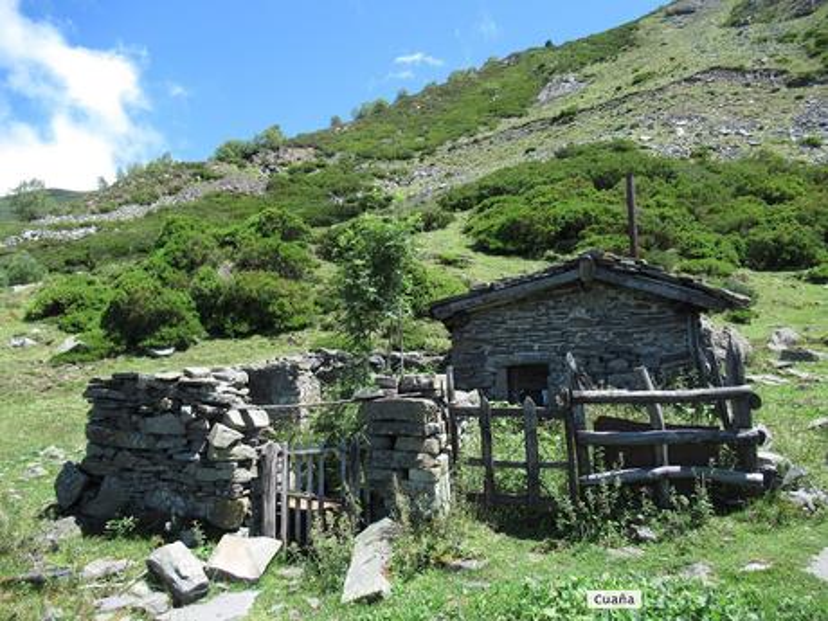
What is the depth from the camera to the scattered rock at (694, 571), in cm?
654.5
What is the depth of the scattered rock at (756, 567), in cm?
652.0
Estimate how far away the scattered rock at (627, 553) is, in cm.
714.8
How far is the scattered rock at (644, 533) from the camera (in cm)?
745.3
